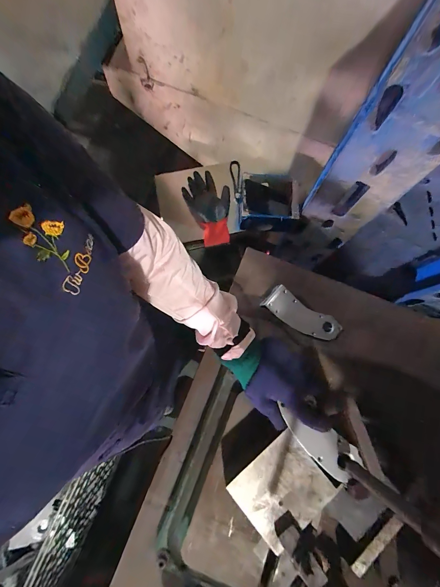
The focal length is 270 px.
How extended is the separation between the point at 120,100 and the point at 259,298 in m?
0.722

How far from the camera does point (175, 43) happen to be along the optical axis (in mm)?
627

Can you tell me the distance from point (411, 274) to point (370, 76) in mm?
591

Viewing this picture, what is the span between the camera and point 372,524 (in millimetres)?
441

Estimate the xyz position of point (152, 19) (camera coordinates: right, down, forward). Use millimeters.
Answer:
(-144, -589, 587)

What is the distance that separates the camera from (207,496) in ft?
1.604

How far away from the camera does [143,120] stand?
0.853 meters

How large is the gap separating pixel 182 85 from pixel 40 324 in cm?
73.7

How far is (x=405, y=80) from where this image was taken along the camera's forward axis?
357 mm

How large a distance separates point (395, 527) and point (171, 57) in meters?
1.016

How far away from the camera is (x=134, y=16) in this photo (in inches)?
22.71

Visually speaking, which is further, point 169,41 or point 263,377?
point 169,41

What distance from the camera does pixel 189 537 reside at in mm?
472

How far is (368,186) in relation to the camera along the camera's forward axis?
53.6 centimetres

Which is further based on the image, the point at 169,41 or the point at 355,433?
the point at 169,41

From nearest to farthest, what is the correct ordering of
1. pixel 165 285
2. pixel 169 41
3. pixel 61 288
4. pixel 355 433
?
pixel 61 288
pixel 165 285
pixel 355 433
pixel 169 41

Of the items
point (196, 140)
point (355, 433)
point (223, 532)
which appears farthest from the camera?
point (196, 140)

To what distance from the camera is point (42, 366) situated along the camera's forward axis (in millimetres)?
200

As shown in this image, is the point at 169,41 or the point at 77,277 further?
the point at 169,41

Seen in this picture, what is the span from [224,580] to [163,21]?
1.086 metres

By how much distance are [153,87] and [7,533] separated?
0.890m

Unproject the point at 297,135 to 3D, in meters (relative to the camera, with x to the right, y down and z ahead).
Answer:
(0.203, -0.415, 0.718)

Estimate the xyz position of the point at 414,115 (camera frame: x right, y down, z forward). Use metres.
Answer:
(0.272, -0.250, 0.383)
